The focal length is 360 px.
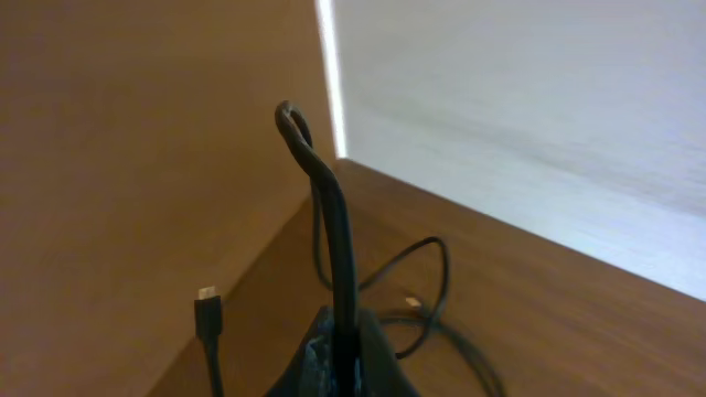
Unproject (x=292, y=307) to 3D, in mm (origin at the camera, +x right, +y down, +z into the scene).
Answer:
(-74, 130, 433)

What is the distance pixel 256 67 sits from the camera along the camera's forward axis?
34.1 cm

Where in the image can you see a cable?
(332, 222)

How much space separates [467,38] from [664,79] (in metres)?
0.157

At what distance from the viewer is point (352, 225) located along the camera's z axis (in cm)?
50.0

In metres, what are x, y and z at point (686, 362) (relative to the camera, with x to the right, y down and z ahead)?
(0.341, 0.167, 0.364)

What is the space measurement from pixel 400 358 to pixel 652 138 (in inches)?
12.48

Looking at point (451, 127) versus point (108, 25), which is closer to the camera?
point (108, 25)

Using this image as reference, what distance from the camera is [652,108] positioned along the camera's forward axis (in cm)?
28.9

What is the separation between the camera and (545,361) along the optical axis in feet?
1.232

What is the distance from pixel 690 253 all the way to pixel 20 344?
591 millimetres

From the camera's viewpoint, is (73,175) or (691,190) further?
(691,190)

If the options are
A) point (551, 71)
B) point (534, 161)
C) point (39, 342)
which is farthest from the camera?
point (534, 161)

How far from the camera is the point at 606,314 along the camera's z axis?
398mm

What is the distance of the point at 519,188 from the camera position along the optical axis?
0.426 m

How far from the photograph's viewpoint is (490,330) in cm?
39.9

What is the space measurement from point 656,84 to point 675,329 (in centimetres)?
27.7

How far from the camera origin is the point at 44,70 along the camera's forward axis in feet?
0.662
